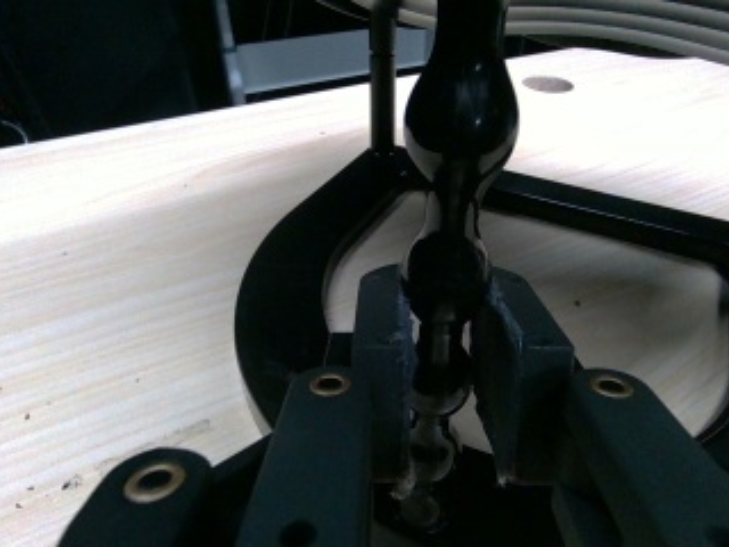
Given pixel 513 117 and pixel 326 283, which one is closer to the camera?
pixel 513 117

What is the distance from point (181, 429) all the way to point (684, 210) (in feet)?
0.949

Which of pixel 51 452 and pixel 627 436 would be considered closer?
pixel 627 436

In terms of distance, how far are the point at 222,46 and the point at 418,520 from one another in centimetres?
163.5

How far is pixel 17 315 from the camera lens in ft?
0.795

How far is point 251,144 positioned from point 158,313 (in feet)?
0.600

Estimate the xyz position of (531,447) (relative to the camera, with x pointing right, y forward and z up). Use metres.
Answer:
(0.026, 0.076, -0.027)

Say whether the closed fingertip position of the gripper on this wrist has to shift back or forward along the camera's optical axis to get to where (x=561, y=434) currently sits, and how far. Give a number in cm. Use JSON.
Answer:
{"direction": "back", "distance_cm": 3.9}

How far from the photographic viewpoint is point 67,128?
1452 mm

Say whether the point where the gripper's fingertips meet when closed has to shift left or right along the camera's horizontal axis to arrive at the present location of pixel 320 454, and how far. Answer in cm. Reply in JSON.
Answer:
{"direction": "left", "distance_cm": 2.2}

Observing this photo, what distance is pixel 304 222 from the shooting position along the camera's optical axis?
276mm

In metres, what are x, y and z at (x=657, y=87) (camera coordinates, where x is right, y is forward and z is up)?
(0.290, 0.470, 0.184)

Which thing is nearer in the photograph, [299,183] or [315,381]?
[315,381]

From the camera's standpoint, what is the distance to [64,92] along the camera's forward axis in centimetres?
138.3

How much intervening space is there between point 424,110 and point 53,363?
21.0 centimetres

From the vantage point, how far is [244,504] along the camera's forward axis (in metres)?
0.064

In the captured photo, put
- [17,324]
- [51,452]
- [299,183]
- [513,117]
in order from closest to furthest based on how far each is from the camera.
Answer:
[513,117] < [51,452] < [17,324] < [299,183]

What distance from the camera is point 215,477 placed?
63mm

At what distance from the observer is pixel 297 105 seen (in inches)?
17.43

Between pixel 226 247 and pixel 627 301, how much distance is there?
21.3 cm

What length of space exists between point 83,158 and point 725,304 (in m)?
0.417

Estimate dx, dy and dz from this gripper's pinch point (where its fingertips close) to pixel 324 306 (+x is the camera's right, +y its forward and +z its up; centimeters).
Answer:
(-3.5, 11.7, -0.8)

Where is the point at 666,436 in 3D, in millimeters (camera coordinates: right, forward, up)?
(37, 58, -20)

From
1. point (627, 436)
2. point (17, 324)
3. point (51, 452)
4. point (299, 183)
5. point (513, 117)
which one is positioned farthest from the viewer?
point (299, 183)

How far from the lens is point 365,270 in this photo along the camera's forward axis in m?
0.262

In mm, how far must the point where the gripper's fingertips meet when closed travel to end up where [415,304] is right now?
24

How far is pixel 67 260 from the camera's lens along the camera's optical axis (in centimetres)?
27.4
